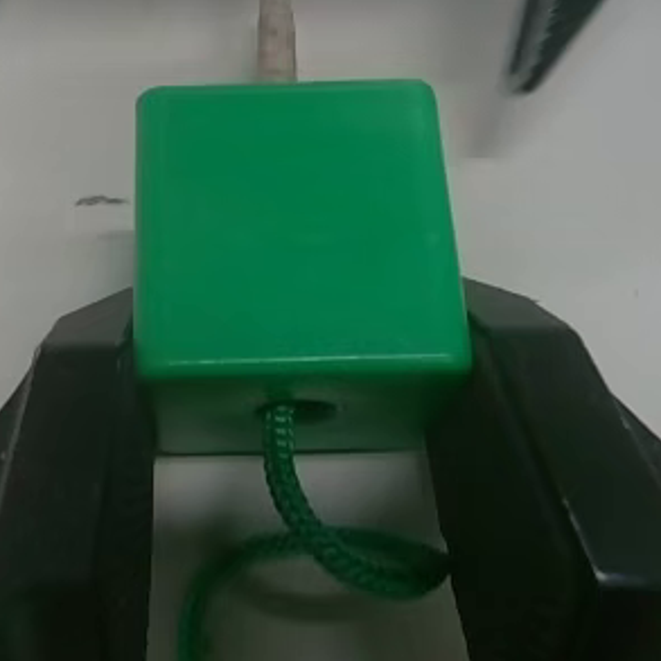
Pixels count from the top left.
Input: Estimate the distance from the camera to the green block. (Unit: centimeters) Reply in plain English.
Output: Approximately 7.6 centimeters.
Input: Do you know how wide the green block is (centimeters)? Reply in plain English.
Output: About 2.7 centimeters across.
